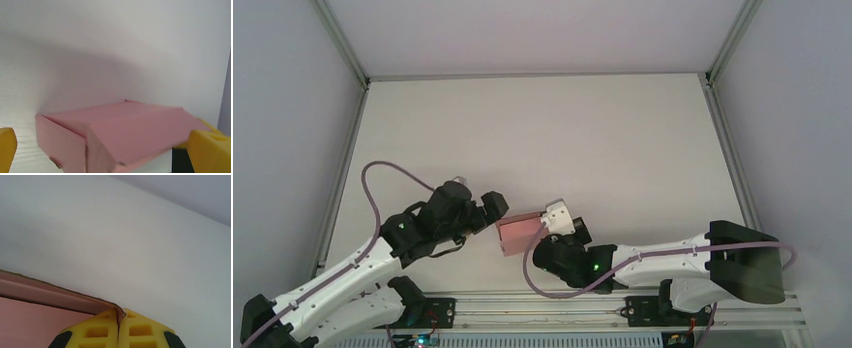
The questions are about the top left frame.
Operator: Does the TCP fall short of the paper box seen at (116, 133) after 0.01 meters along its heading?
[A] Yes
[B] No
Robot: A
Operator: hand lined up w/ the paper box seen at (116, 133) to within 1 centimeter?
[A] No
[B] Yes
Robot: A
